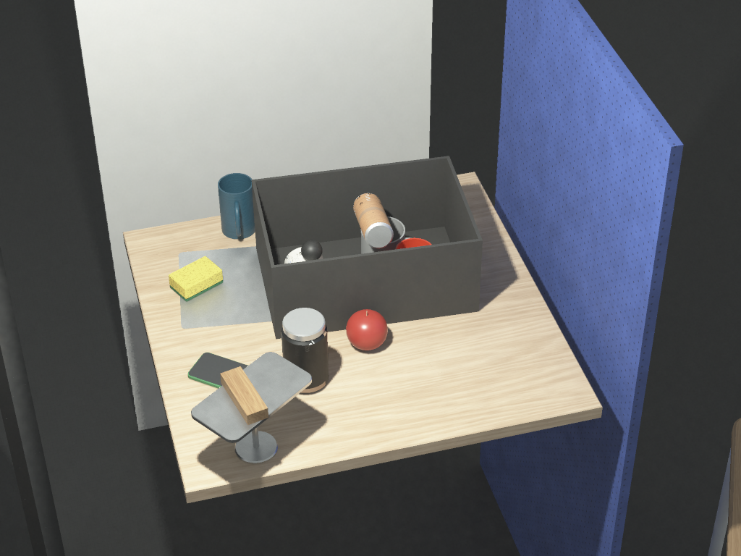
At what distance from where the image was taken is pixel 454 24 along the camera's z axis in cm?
534.8

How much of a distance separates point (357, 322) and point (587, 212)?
0.45 m

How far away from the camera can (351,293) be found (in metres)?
2.77

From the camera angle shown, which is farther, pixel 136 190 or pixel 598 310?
pixel 136 190

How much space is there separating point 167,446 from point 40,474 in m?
0.95

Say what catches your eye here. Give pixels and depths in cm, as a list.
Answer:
- mug [236, 205]: 294.6 cm
- sponge [195, 279]: 288.1 cm

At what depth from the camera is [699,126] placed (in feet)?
16.00

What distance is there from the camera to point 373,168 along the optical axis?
2.92 metres

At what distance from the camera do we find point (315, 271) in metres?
2.72

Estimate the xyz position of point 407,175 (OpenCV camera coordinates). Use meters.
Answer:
(0.070, -0.195, 2.942)

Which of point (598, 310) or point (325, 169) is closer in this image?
point (598, 310)

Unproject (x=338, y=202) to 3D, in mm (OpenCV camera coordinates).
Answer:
(-62, -145, 2952)

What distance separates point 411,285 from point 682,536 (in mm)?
1219

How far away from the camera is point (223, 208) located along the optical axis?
9.789 feet

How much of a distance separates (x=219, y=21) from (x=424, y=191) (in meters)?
0.60

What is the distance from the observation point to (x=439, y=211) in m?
3.01

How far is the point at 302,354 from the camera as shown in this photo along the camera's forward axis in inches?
103.43

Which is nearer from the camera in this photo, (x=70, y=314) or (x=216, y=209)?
(x=216, y=209)
